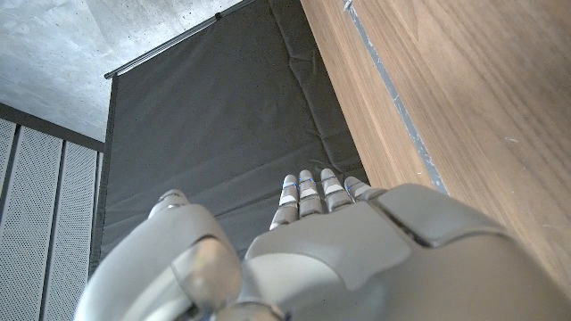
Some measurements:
1. Would you say the spot at pixel [96, 198] lies more than 50 centimeters from where the camera is? True or false?
true
2. Would you say the spot at pixel [202, 123] lies more than 30 centimeters from where the camera is? True or false?
true
3. Would you say the spot at pixel [209, 43] lies more than 200 centimeters from where the camera is? True or false?
false
4. Would you say the spot at pixel [296, 173] lies more than 40 centimeters from where the camera is? True or false?
true
